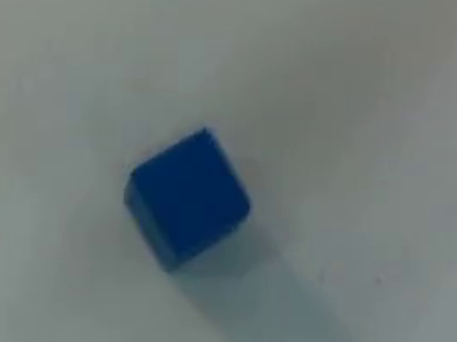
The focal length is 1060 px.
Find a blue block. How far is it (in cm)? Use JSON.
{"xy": [187, 199], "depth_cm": 32.7}
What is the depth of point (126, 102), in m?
0.36
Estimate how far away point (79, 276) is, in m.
0.35
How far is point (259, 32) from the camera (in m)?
0.37
